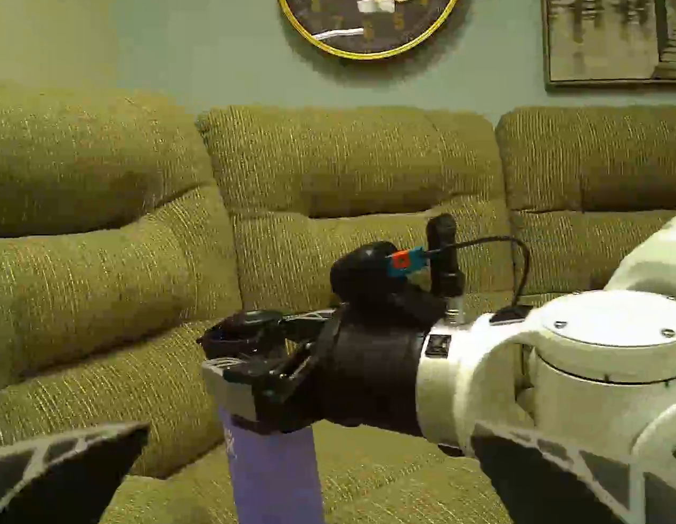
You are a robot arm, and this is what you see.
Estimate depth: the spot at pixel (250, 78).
The spot at pixel (250, 78) sits about 1736 mm away.
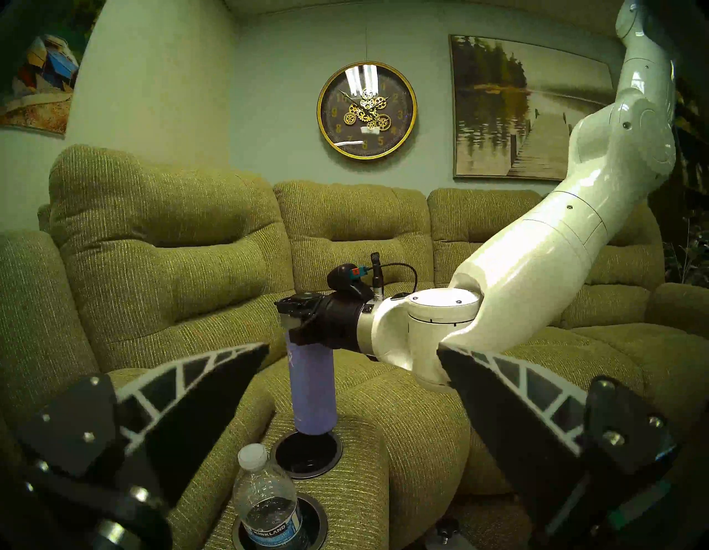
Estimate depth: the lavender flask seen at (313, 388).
The lavender flask seen at (313, 388) sits about 410 mm away.
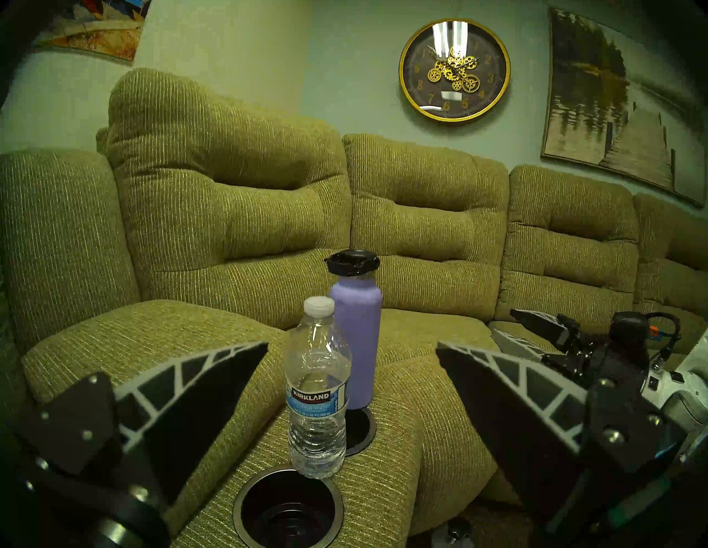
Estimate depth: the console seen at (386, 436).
The console seen at (386, 436) sits about 342 mm away.
